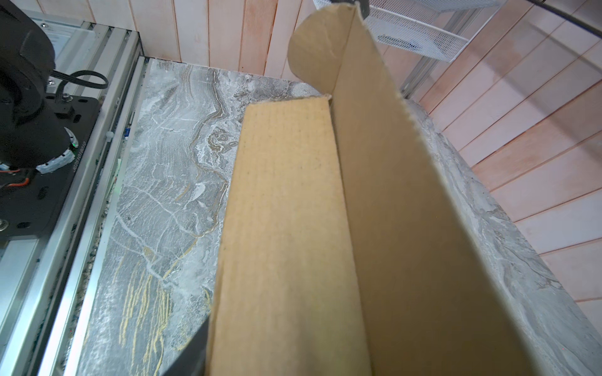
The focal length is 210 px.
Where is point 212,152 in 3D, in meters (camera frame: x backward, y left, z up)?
(-0.326, 0.114, 0.046)

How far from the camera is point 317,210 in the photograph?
0.08 meters

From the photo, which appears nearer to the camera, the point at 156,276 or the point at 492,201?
the point at 156,276

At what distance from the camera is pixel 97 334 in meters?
0.19

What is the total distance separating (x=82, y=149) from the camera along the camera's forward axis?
10.55 inches

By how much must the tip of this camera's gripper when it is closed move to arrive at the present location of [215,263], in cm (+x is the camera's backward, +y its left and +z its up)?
(-14.9, 8.0, -3.6)

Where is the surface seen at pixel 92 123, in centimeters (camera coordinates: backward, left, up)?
(-29.3, 26.8, 7.8)

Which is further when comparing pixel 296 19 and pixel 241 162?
pixel 296 19

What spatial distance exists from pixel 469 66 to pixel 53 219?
32.55 inches

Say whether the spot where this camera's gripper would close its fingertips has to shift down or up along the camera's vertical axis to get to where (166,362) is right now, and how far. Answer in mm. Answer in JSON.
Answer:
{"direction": "down", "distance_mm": 100}

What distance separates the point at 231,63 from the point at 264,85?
5.23 inches

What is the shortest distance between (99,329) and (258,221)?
0.22 meters

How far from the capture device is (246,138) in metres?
0.10

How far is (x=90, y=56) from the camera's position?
1.203 feet

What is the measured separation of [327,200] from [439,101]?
695 mm

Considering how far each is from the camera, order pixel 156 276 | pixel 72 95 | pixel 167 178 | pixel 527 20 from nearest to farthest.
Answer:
pixel 156 276, pixel 167 178, pixel 72 95, pixel 527 20

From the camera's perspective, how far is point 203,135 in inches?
13.33

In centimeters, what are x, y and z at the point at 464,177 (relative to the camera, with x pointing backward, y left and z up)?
(-48.4, -41.2, 1.2)

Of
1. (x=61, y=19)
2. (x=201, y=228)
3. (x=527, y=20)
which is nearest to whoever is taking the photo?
(x=201, y=228)

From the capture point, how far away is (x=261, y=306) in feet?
0.21

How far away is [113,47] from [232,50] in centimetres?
23.2

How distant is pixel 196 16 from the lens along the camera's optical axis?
0.44 metres

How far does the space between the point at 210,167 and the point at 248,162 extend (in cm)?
23.5

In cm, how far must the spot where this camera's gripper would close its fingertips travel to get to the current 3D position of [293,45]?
11.9

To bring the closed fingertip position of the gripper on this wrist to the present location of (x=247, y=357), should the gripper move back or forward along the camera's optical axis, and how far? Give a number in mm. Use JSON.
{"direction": "back", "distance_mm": 38}

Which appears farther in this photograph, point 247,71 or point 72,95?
point 247,71

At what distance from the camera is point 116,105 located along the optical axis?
1.116 ft
